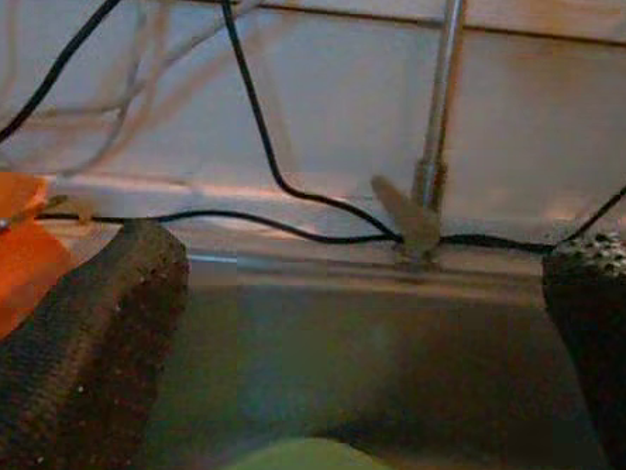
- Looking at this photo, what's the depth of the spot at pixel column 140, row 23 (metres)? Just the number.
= 0.459
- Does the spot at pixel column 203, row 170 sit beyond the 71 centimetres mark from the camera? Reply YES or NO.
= NO
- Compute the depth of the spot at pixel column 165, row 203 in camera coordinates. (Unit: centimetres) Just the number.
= 51.8
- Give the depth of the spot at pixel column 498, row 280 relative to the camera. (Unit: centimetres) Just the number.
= 48.1
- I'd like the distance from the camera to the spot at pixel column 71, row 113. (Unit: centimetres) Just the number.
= 48.5
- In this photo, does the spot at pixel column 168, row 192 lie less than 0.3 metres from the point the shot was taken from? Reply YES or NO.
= NO
